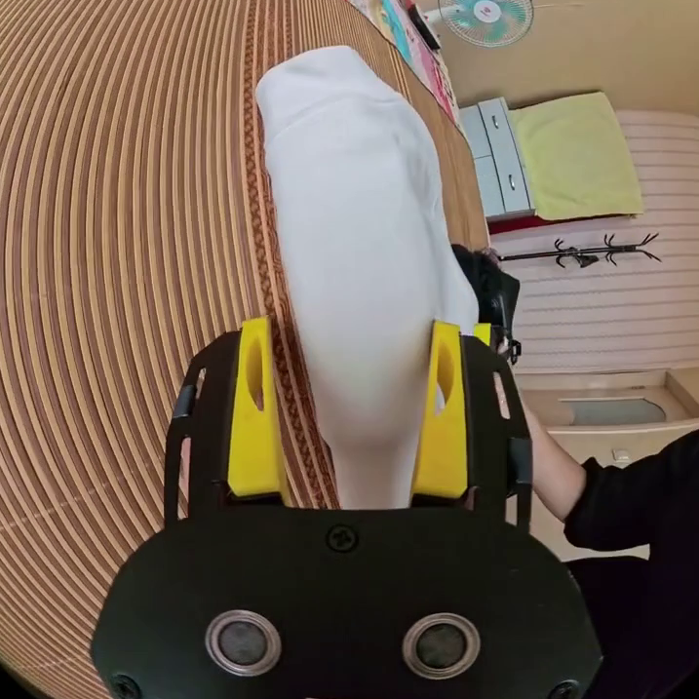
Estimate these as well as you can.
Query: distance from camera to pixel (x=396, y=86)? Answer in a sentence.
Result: I'd say 15.1 inches.
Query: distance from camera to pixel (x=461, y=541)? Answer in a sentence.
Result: I'd say 1.9 inches.
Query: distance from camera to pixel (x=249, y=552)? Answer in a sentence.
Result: I'd say 1.8 inches.
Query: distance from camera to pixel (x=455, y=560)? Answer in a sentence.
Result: I'd say 1.8 inches.
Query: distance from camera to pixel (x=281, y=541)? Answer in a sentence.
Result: I'd say 1.9 inches.
